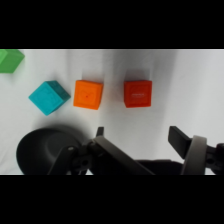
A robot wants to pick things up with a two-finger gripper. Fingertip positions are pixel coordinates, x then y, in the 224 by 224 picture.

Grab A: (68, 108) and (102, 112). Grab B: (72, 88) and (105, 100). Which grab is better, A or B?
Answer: B

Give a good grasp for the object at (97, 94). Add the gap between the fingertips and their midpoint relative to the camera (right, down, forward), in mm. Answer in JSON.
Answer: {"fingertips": [[73, 91], [105, 97]], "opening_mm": 77, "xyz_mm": [-54, -46, 288]}

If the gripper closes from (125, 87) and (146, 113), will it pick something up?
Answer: No

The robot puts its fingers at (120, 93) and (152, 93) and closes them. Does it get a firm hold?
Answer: Yes

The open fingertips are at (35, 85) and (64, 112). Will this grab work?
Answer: Yes

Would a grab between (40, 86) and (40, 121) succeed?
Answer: No

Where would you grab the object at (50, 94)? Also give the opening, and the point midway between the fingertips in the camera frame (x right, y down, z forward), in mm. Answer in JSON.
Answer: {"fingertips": [[52, 114], [54, 78]], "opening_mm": 86, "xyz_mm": [-141, -39, 290]}

